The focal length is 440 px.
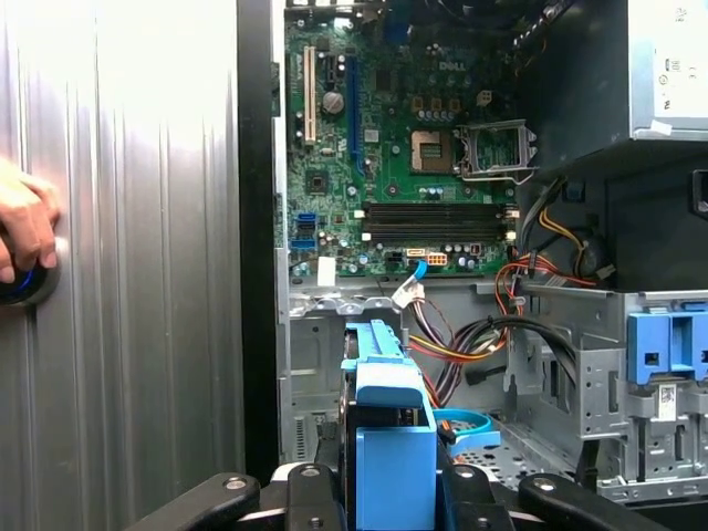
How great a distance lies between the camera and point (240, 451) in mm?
420

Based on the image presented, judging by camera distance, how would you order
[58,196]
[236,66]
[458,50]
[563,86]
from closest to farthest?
[236,66] → [563,86] → [58,196] → [458,50]

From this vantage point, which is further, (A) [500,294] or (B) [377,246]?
(A) [500,294]

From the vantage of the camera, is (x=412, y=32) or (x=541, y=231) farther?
(x=541, y=231)

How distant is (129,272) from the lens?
0.404m

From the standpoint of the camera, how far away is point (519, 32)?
0.416 m

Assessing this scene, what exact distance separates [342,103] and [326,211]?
101mm

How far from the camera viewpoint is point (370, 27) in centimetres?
40.8

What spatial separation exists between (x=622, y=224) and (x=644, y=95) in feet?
0.559

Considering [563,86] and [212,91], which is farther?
[212,91]

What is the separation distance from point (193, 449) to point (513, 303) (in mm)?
334

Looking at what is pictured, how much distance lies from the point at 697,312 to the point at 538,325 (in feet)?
0.355

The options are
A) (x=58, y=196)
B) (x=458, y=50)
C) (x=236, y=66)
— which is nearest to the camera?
(x=236, y=66)

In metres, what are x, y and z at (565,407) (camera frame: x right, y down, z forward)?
(0.202, 0.130, 0.414)

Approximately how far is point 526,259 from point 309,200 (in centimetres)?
20.9

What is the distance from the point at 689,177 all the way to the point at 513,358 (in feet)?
0.636

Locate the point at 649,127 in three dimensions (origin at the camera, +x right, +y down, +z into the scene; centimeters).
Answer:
(20.3, -9.9, 29.7)

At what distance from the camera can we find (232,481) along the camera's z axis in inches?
4.03

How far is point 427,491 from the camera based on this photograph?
0.364 ft

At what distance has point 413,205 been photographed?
414mm

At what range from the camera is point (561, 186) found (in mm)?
447

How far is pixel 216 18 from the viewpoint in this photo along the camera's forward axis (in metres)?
0.411

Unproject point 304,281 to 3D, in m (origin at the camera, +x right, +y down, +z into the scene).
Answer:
(-0.046, 0.009, 0.410)
